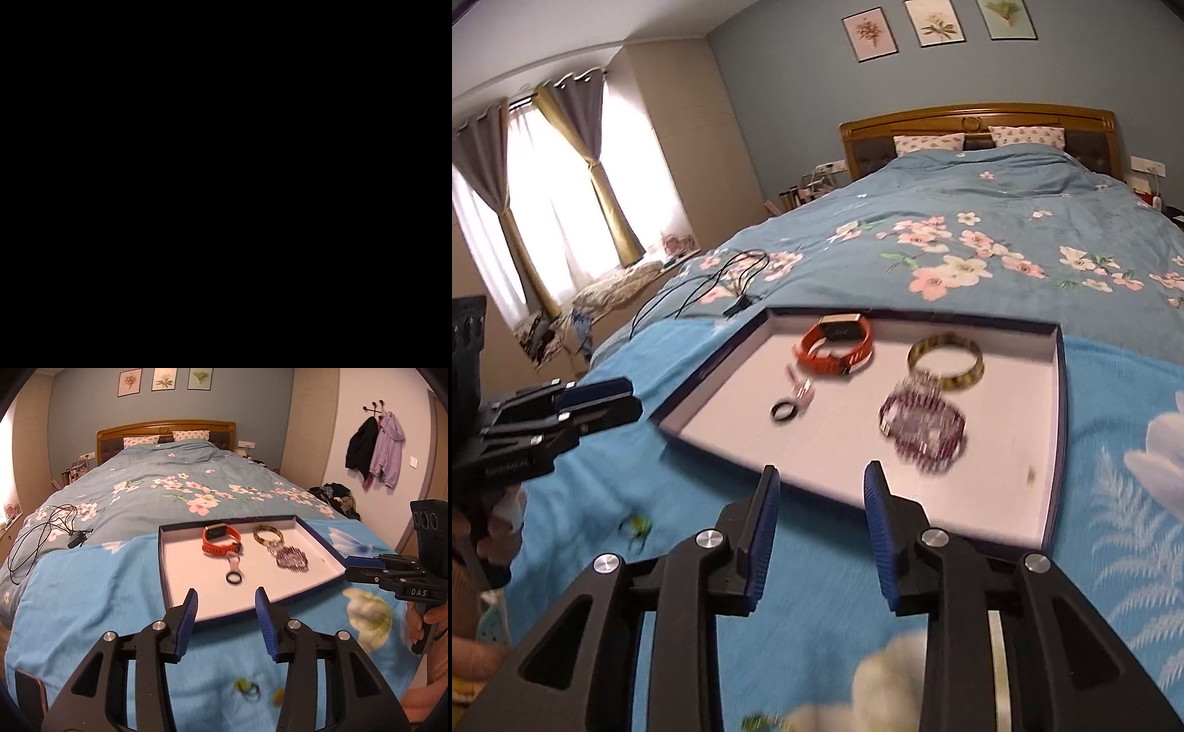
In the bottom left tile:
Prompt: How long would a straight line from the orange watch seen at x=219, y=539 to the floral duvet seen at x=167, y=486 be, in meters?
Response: 0.432

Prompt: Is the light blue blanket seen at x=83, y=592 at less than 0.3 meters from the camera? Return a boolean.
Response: True

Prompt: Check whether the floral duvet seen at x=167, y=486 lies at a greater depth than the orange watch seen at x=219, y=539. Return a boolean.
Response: True

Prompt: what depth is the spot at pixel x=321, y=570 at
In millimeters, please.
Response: 279

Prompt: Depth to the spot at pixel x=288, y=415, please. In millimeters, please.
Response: 1936

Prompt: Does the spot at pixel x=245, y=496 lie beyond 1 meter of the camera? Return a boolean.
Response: False

